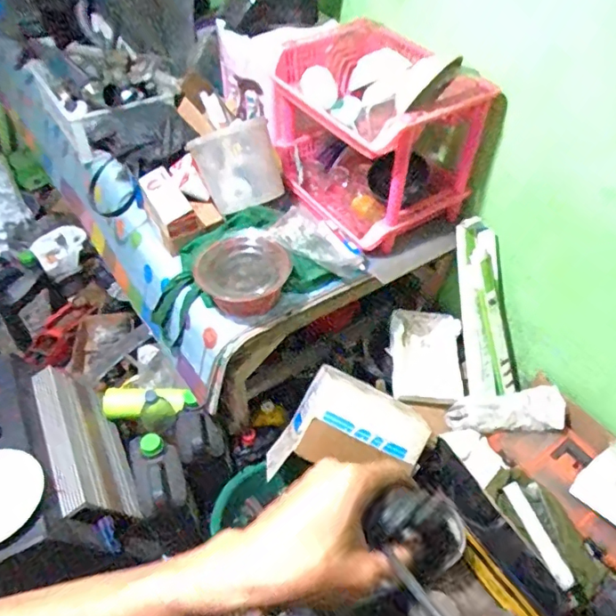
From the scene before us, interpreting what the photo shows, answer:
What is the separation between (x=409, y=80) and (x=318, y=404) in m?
0.727

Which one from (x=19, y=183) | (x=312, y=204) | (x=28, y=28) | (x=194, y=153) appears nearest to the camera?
(x=194, y=153)

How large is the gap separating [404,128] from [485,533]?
970 mm

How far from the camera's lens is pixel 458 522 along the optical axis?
128.1 centimetres

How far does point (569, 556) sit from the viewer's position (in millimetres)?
1228

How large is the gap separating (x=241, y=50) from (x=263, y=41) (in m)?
0.061

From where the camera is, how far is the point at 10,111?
176.7cm

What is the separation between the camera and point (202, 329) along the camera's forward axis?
3.890 feet

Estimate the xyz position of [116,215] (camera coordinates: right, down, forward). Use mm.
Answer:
(-496, -238, 1352)

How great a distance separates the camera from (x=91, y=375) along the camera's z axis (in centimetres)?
169.6

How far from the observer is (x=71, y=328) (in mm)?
1833

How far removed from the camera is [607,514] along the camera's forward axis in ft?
3.858

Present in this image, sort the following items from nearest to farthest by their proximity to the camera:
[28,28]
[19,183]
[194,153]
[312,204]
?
[194,153] → [312,204] → [28,28] → [19,183]

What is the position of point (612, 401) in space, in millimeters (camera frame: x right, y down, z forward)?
(723, 223, 1241)

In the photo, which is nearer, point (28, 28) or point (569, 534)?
point (569, 534)

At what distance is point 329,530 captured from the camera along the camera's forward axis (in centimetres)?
32.1

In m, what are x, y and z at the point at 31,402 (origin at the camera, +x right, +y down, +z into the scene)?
(-0.667, 0.229, 1.262)

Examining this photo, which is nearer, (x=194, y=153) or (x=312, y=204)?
(x=194, y=153)

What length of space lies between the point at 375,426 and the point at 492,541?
418 mm

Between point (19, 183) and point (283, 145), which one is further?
point (19, 183)

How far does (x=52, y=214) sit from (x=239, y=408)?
4.248 feet

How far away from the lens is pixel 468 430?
1.358m

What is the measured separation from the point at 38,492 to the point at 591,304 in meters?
1.314
